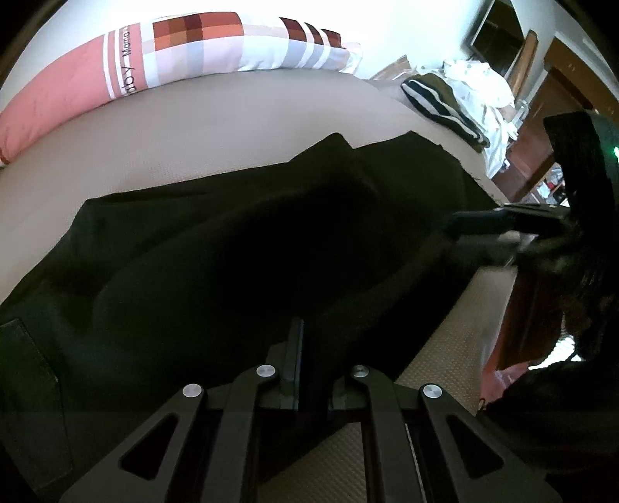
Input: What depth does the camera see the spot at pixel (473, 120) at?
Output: It's roughly 65.9 cm from the lens.
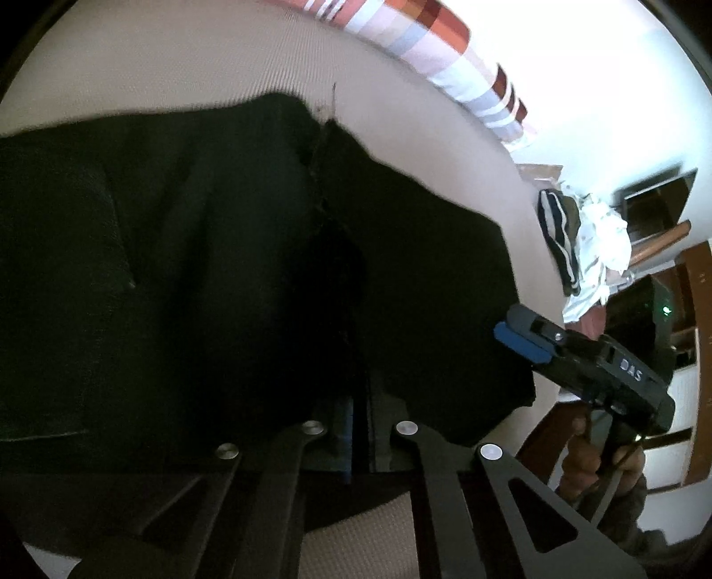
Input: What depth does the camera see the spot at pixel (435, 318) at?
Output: It's roughly 18.8 cm from the lens.
